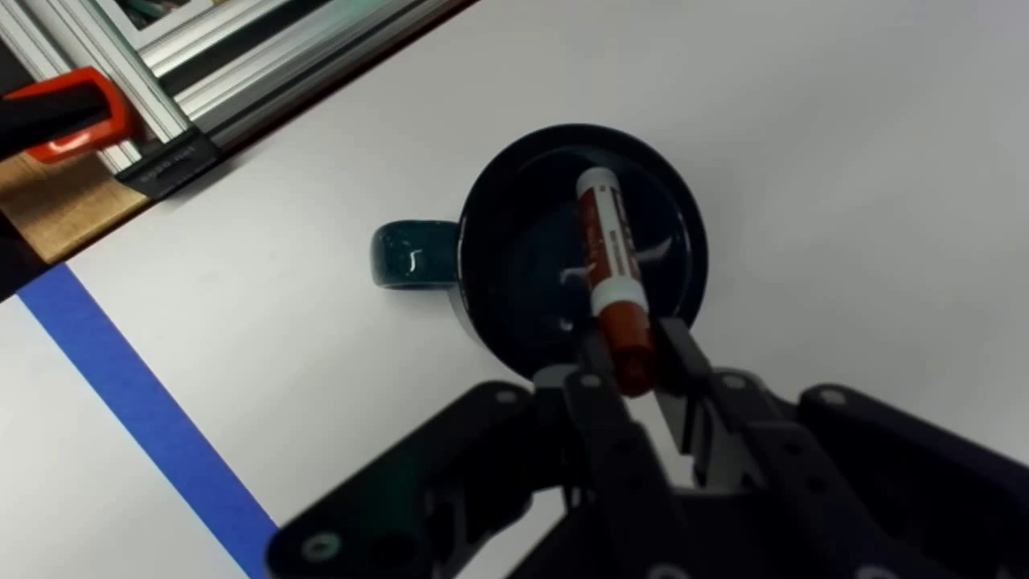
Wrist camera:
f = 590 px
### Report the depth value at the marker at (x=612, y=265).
approx. 7.5 inches

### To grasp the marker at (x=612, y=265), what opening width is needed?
approx. 0.6 inches

